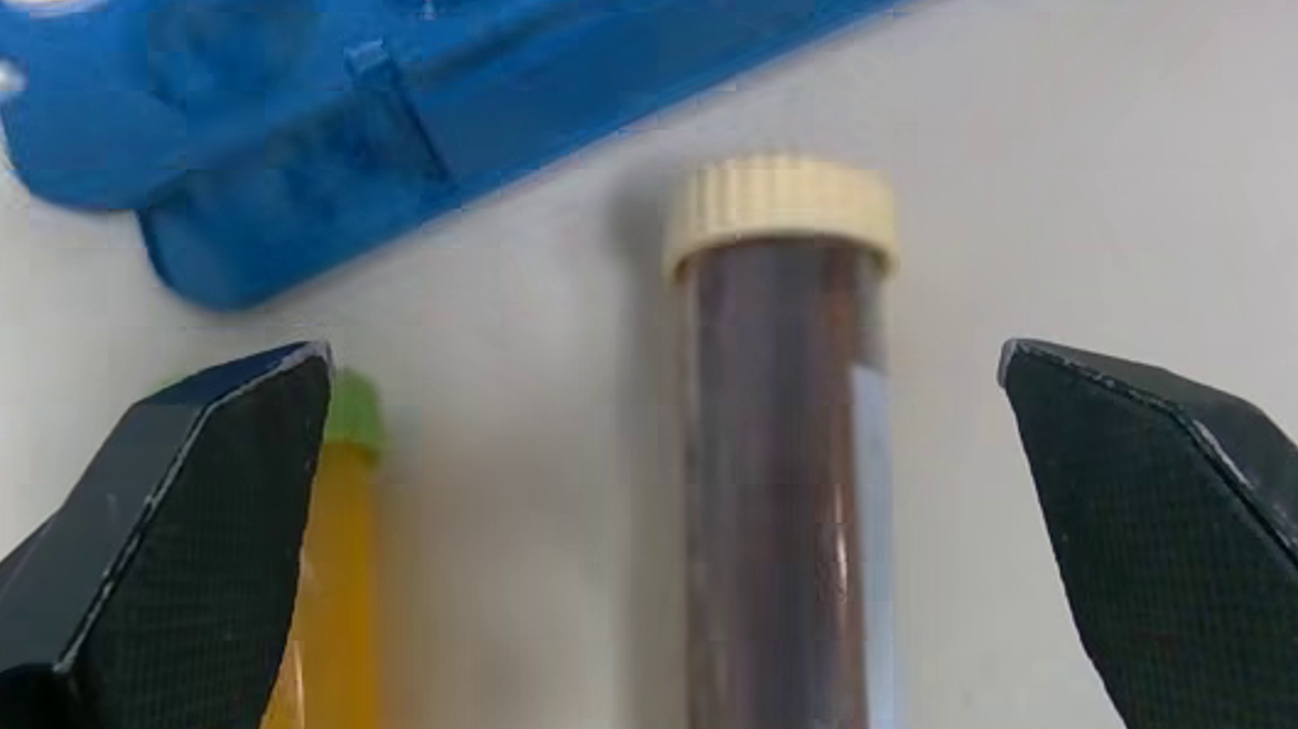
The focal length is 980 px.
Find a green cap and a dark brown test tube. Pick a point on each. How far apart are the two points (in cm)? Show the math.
Green cap: at (352, 403), depth ≈ 14.7 cm
Dark brown test tube: at (783, 239), depth ≈ 13.1 cm
Gap in the image plane ≈ 6.6 cm
Depth gap = 14.7 - 13.1 = 1.6 cm
Distance = √(gap in the image plane² + depth gap²) = √(6.6² + 1.6²) = 6.8 cm
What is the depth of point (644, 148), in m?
0.169
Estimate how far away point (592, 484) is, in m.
0.153
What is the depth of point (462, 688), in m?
0.146
